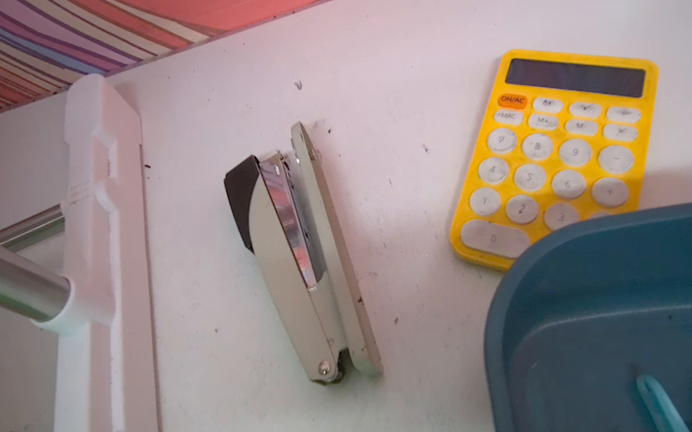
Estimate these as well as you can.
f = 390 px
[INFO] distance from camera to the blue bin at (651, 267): 16.3cm
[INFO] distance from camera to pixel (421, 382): 19.0cm
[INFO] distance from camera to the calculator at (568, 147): 22.3cm
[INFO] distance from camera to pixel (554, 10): 30.2cm
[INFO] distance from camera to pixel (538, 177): 21.9cm
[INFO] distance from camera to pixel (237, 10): 39.8cm
